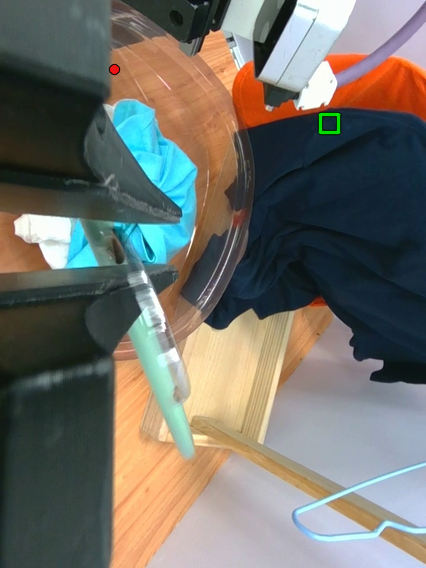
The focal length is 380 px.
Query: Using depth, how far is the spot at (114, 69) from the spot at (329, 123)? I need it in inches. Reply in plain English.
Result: A straight line from the spot at (114, 69) to the spot at (329, 123) would be 13.3 in long.
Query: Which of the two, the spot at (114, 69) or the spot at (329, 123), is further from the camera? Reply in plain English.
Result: Comparing the spot at (329, 123) and the spot at (114, 69), the more distant object is the spot at (114, 69).
